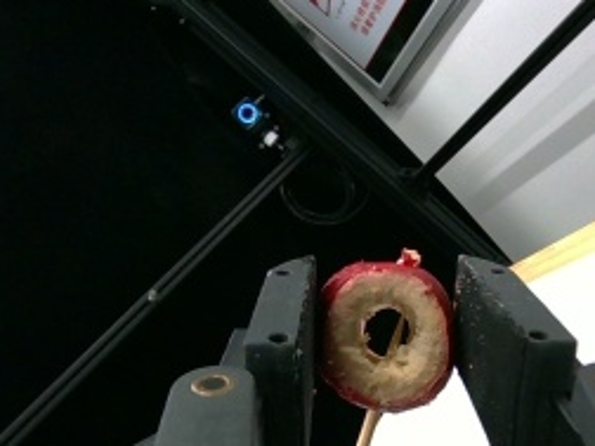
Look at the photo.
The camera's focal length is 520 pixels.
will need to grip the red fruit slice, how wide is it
2 centimetres

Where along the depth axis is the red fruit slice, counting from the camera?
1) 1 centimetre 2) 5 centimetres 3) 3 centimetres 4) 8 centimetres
4

